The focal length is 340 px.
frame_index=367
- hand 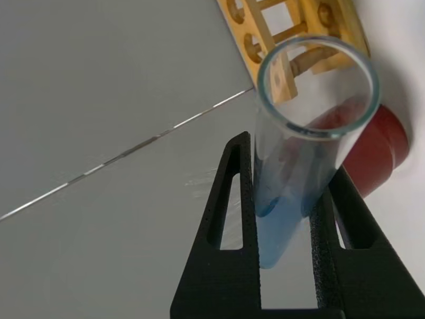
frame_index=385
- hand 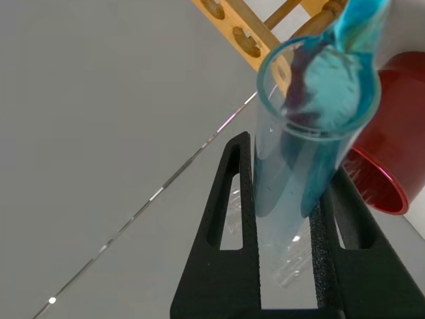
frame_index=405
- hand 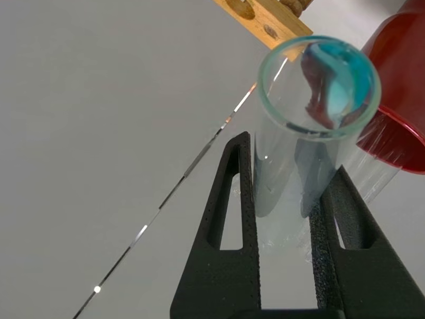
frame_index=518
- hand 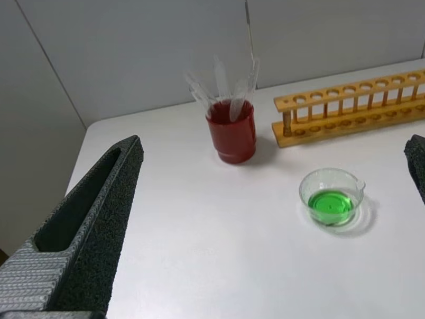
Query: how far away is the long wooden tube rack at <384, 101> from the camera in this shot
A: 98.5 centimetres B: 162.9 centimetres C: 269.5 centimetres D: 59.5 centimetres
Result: D
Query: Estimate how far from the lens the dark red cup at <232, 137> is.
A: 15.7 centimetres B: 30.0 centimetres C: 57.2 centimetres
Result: C
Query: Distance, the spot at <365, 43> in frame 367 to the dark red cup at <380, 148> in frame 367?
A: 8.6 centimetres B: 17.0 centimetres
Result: A
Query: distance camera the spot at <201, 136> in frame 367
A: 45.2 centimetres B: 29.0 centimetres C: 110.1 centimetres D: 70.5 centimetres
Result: A
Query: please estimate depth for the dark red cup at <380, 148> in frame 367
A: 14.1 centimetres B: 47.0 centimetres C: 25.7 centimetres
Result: C
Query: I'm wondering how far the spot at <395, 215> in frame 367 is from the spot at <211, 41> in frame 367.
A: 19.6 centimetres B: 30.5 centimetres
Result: B
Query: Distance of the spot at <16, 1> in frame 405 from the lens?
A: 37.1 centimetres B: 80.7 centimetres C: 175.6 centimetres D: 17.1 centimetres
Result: A
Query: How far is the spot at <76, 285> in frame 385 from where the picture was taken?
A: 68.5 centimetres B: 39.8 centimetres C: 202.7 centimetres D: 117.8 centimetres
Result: B
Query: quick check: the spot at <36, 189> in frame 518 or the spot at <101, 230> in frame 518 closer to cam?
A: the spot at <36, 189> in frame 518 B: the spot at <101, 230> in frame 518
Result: B
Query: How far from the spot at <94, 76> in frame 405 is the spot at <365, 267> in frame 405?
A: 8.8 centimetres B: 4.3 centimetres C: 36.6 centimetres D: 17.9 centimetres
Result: C
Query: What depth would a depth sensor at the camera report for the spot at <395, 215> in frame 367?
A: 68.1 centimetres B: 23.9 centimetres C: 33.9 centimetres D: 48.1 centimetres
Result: C
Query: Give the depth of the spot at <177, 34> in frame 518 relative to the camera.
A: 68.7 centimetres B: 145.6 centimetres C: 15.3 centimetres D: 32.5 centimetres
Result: A
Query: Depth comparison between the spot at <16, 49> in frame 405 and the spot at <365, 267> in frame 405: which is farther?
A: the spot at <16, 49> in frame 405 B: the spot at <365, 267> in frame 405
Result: A
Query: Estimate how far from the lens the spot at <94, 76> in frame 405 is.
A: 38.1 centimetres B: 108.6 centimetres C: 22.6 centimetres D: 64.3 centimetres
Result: A
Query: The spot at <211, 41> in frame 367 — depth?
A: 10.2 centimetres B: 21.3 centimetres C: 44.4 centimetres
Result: C
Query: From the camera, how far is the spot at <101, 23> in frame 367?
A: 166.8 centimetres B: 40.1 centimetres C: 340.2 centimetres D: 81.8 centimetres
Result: B
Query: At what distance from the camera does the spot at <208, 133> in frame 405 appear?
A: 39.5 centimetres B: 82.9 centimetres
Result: A
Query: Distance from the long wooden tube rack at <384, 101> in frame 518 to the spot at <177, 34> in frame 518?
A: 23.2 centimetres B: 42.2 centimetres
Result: B
